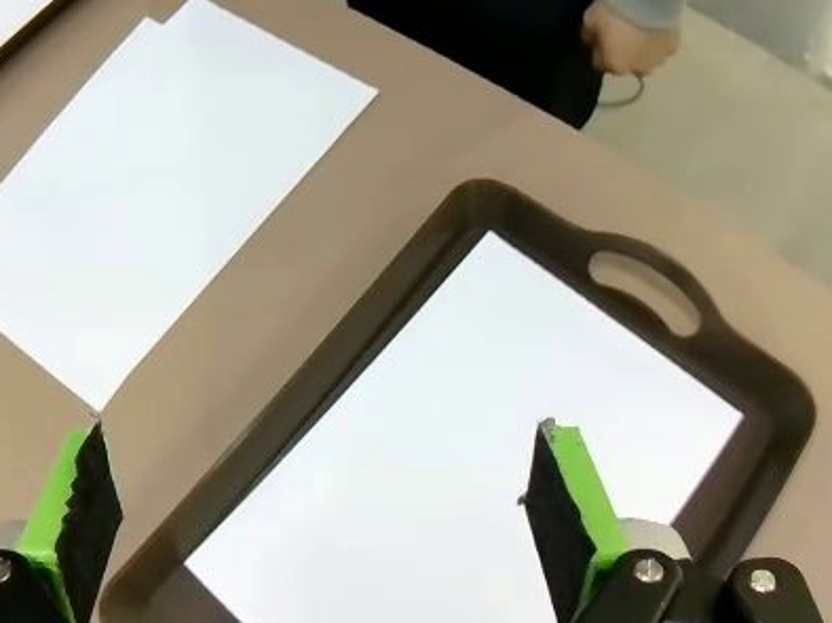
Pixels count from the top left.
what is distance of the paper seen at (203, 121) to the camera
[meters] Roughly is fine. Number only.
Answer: 0.60
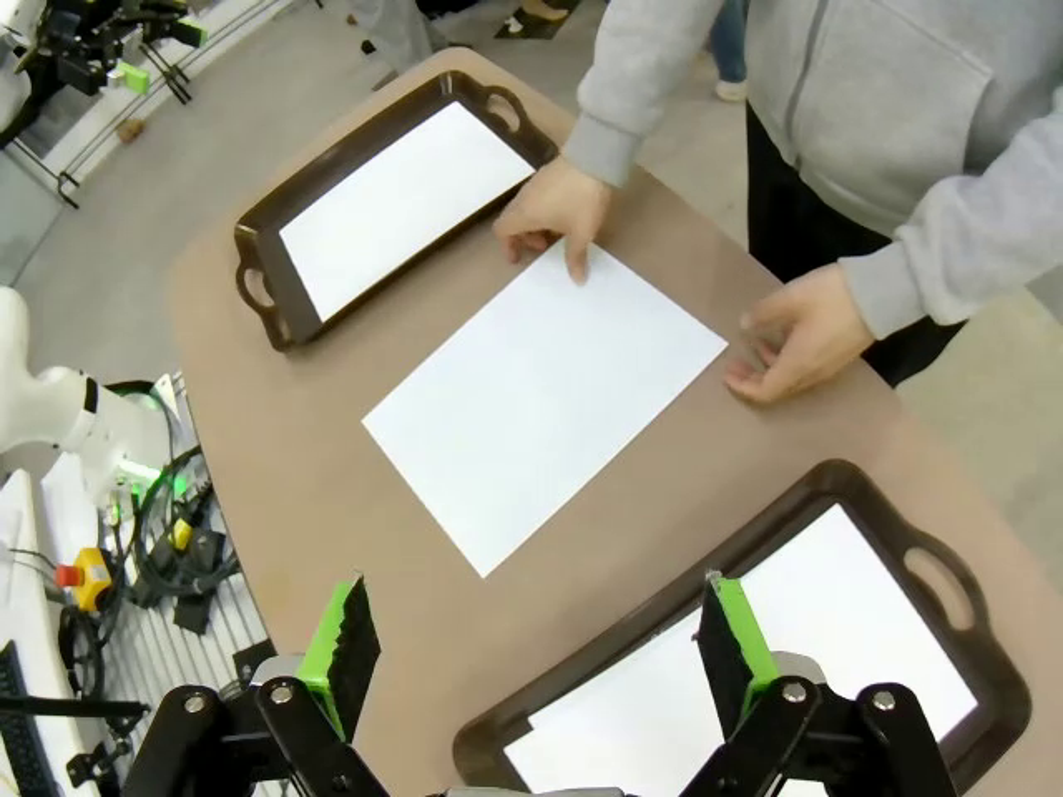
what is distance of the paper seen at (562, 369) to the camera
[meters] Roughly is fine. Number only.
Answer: 0.55
